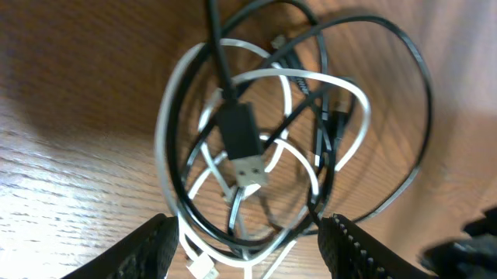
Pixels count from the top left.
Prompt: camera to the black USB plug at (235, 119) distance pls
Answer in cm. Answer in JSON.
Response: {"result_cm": 10.0}

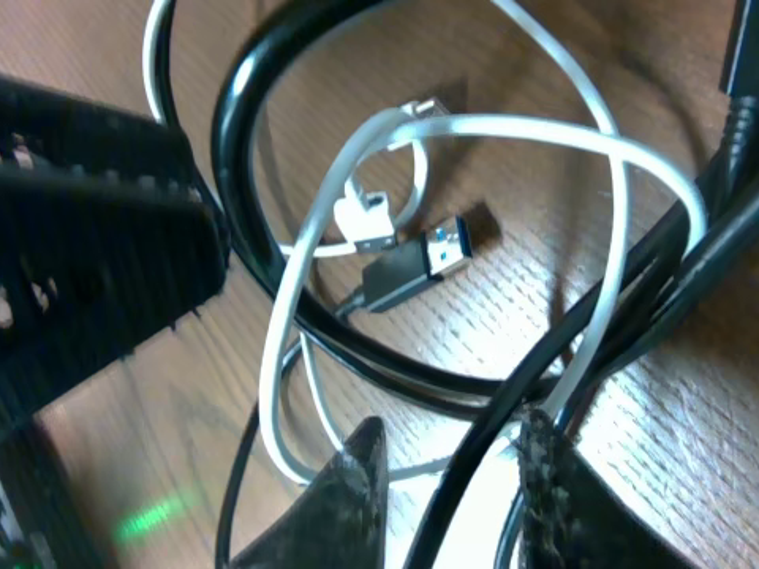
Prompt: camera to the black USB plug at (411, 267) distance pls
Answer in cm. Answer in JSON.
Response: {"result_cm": 14.2}

